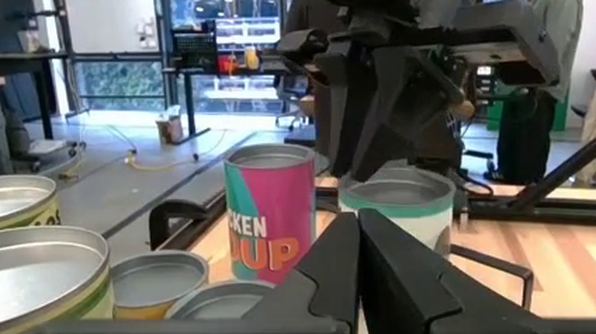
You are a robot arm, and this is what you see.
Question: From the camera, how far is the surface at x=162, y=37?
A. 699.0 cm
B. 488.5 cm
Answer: B.

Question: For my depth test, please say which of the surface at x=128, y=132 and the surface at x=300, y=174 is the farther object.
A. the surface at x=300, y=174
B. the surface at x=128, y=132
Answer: B.

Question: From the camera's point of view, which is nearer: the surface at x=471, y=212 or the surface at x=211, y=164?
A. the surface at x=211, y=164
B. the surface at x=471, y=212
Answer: B.

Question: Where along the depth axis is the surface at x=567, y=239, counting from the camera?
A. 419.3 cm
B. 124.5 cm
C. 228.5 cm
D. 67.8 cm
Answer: D.

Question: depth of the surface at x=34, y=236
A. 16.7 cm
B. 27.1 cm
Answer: A.

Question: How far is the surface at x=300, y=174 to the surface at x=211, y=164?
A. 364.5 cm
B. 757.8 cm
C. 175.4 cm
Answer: A.

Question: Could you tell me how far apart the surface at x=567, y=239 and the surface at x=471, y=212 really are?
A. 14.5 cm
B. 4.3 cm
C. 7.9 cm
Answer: A.

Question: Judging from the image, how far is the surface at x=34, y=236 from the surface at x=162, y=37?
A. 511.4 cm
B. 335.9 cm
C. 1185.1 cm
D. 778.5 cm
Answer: A.

